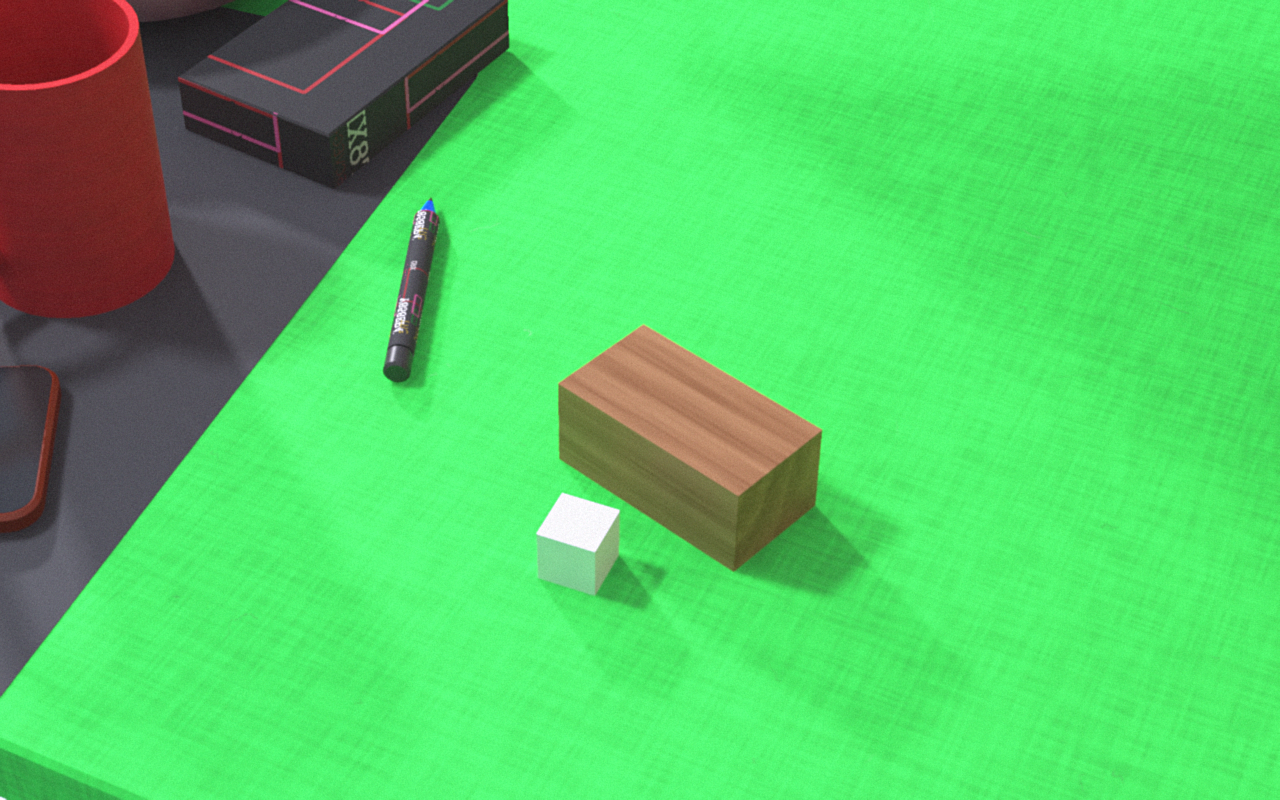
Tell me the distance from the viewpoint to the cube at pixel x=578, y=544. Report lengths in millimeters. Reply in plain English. The cube at pixel x=578, y=544 is at a depth of 654 mm.
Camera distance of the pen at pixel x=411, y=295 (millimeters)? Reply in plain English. Looking through the camera, the pen at pixel x=411, y=295 is about 758 mm away.
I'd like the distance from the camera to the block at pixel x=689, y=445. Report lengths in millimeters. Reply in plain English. From the viewpoint of this photo, the block at pixel x=689, y=445 is 668 mm away.
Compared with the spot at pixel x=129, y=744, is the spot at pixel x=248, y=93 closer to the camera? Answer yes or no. No.
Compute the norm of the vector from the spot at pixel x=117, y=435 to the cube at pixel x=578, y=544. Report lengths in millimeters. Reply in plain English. Measured in 3D, the distance from the spot at pixel x=117, y=435 to the cube at pixel x=578, y=544 is 168 mm.
